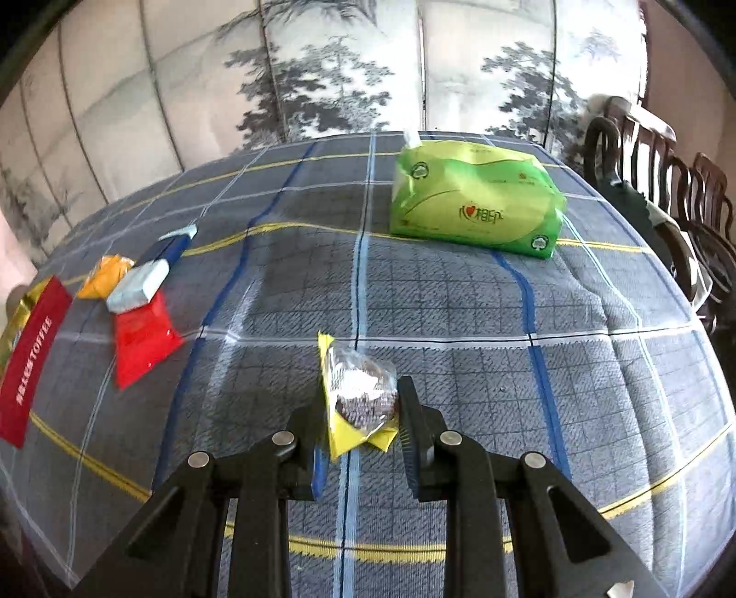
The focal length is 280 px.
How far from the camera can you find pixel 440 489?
61mm

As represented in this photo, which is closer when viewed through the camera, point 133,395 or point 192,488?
point 192,488

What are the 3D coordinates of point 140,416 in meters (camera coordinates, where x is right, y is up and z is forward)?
(-0.147, -0.068, 0.131)

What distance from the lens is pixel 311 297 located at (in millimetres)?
175

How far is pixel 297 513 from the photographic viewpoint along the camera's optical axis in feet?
0.330

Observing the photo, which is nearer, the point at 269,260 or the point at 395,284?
the point at 395,284

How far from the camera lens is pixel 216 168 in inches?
17.02

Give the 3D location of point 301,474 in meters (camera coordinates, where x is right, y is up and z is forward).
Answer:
(-0.017, -0.042, 0.063)

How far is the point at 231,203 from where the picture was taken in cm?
30.4

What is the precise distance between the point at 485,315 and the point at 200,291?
8.17 inches

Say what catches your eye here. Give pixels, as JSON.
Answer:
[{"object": "tin", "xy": [26, 364]}]

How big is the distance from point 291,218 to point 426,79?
2.863 ft

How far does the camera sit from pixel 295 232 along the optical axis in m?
0.211

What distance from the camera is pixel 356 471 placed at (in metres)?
0.114

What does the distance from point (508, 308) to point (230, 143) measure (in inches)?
42.92

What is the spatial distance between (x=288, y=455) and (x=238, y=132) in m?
1.092

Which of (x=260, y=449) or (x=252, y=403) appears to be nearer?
(x=260, y=449)

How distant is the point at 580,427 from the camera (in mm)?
109
